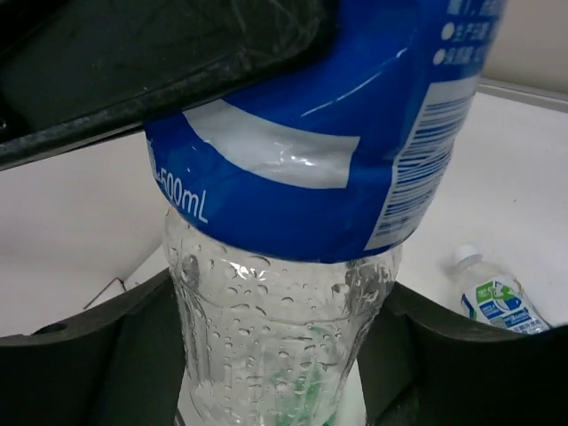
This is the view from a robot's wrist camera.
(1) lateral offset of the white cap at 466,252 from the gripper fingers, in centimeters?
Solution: right 21.5
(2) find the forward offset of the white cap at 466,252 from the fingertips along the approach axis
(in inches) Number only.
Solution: 5.7
